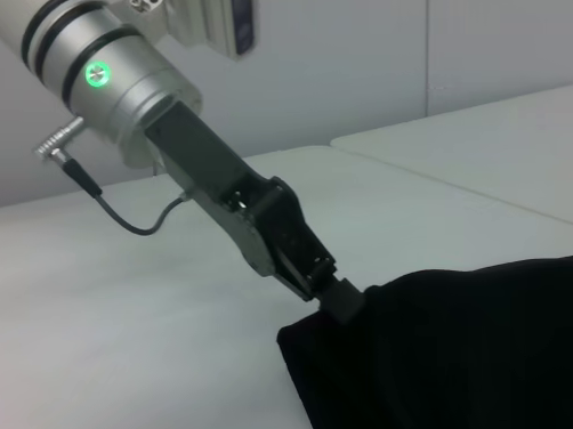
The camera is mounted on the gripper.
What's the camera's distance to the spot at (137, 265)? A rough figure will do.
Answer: 56 centimetres.
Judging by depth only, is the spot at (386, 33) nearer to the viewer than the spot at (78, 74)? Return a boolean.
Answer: False
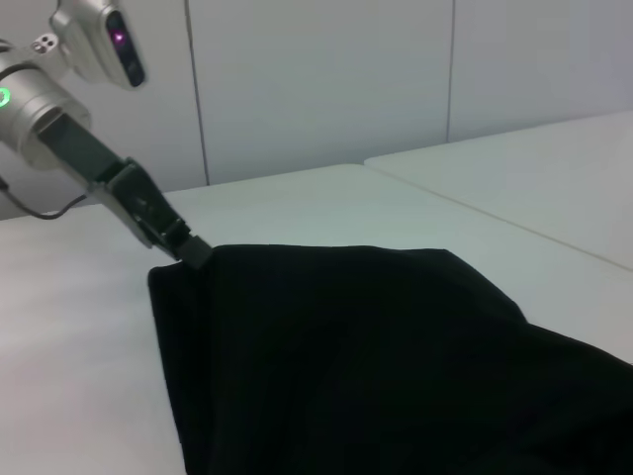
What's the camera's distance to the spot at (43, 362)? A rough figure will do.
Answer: 41 centimetres.
